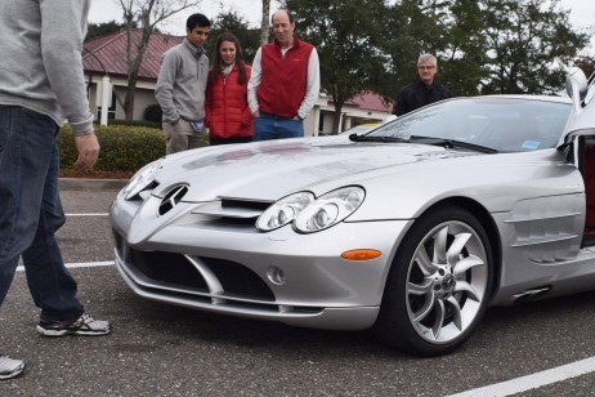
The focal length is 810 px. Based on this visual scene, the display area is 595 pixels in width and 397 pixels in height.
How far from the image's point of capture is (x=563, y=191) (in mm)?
4058

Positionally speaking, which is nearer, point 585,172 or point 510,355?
point 510,355

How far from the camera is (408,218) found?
3374 mm

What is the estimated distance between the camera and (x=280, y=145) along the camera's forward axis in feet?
15.4

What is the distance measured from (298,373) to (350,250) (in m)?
0.54

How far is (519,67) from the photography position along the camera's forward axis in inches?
1624

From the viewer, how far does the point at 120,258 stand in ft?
13.1

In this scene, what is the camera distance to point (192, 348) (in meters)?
3.52

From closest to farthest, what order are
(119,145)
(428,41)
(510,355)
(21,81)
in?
(21,81)
(510,355)
(119,145)
(428,41)

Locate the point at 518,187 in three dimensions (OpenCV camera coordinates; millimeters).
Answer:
(1064, -53, 3862)

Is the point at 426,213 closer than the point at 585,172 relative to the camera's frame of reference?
Yes

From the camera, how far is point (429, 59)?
24.7 feet

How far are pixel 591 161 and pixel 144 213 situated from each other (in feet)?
9.33

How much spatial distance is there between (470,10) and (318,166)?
38992 millimetres

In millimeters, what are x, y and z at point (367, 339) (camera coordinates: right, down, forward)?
(333, 668, 3831)

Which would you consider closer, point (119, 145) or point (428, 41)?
point (119, 145)

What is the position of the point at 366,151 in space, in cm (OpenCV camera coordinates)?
(36, -25, 424)

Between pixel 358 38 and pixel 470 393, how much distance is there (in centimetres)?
2880

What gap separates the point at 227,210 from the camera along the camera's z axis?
3513 millimetres

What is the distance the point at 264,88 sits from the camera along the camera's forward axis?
6.80m

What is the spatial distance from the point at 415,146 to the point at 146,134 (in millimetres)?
8352

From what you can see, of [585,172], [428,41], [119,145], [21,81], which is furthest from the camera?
[428,41]

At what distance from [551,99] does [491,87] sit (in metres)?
38.2
